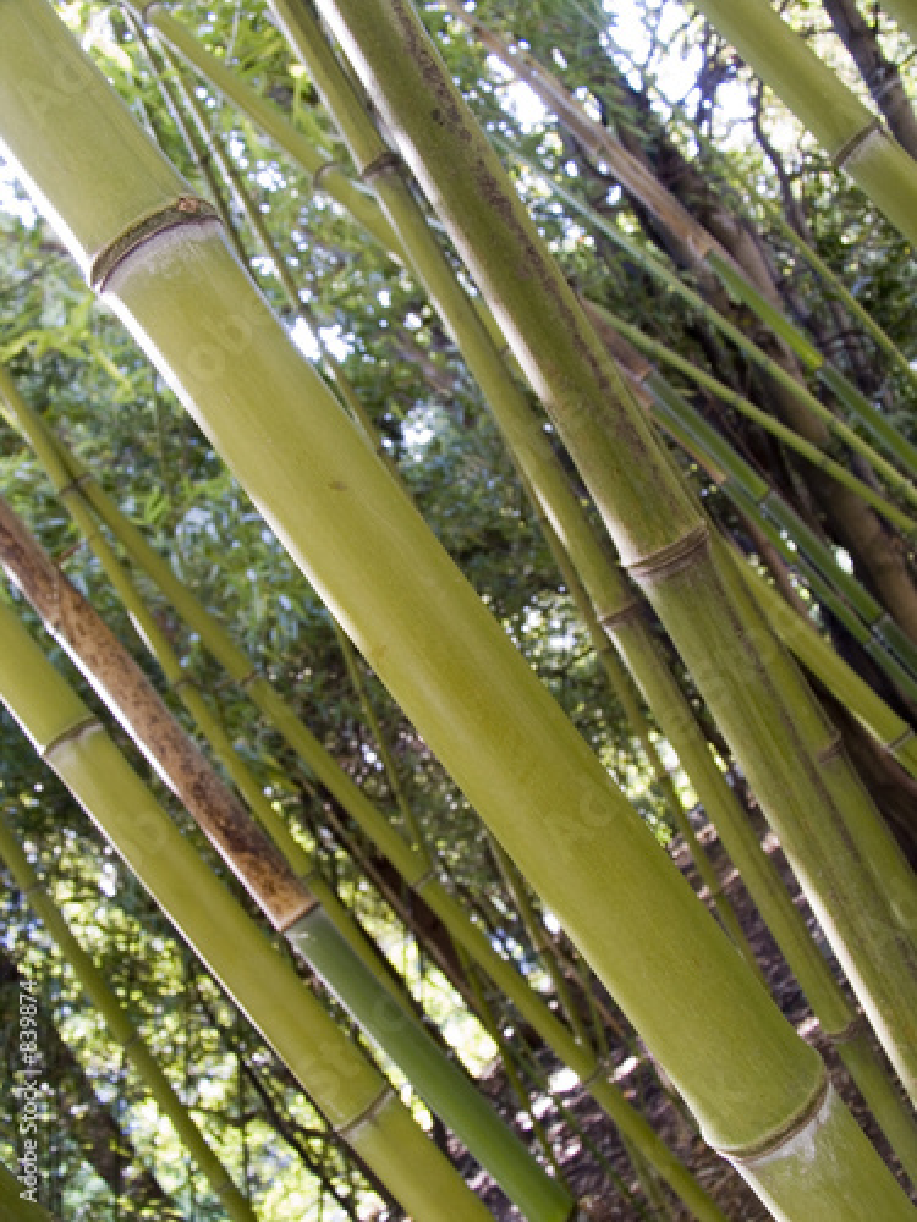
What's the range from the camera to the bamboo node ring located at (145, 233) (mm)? 1088 millimetres
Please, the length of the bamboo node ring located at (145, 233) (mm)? 78 millimetres
